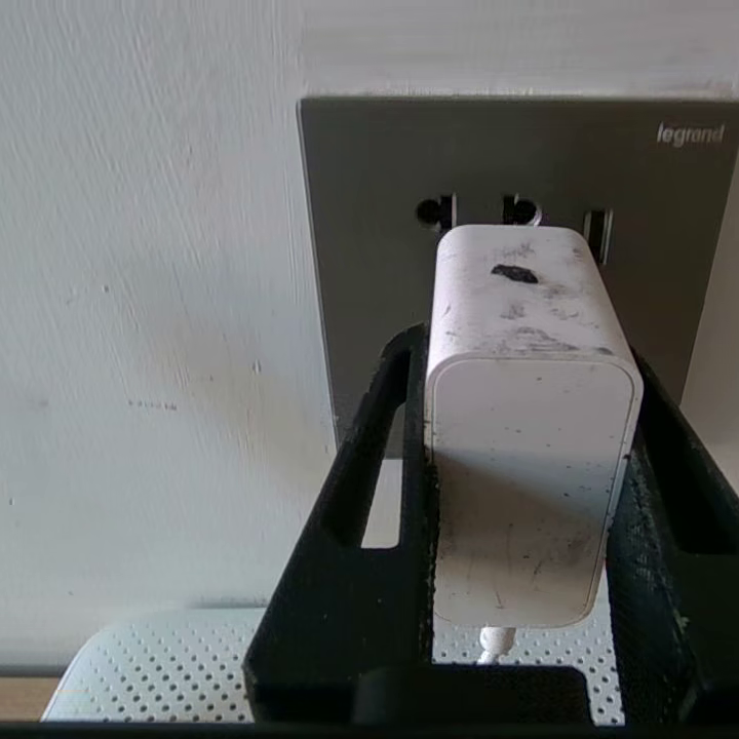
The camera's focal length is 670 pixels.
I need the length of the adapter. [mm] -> ~74 millimeters.
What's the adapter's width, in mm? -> ~30 millimeters.
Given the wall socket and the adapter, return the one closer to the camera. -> The adapter.
